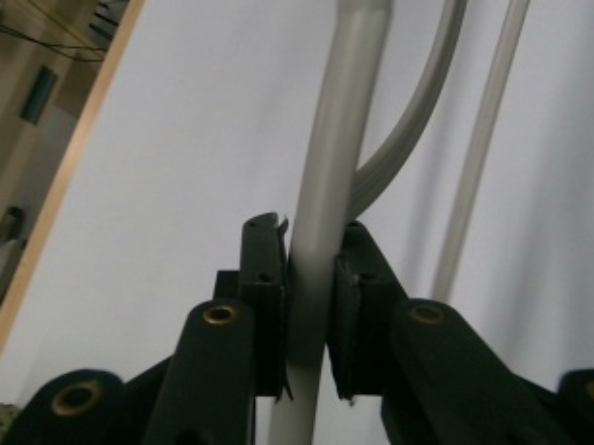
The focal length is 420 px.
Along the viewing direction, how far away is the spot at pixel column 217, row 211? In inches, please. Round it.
12

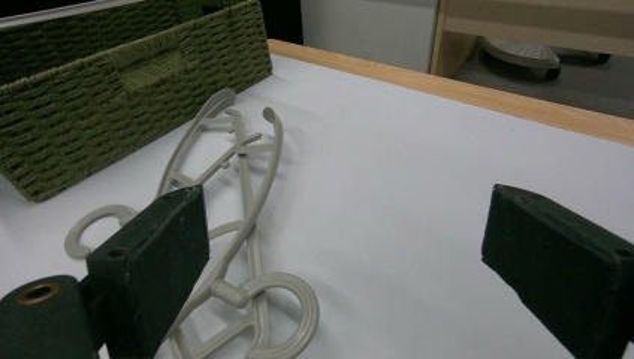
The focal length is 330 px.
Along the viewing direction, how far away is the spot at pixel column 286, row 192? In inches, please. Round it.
13

